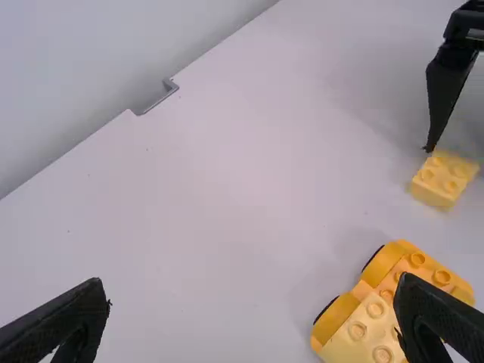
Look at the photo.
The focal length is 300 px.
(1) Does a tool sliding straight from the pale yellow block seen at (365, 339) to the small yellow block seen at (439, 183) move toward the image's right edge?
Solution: yes
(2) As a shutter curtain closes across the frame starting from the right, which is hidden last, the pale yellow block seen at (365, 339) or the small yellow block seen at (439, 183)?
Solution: the pale yellow block
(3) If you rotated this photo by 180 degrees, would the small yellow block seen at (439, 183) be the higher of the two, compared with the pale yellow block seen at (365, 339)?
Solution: no
